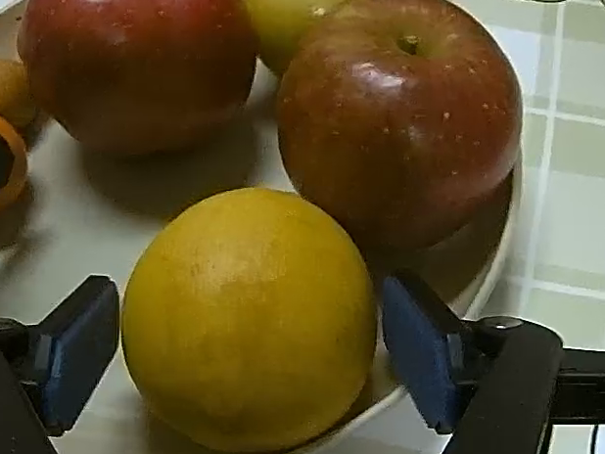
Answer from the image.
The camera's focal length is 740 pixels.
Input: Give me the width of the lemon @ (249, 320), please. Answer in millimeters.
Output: 47mm
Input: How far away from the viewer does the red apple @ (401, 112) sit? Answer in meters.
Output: 0.16m
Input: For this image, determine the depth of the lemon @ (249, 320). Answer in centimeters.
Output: 12cm
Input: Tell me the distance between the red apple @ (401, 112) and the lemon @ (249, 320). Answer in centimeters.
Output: 6cm
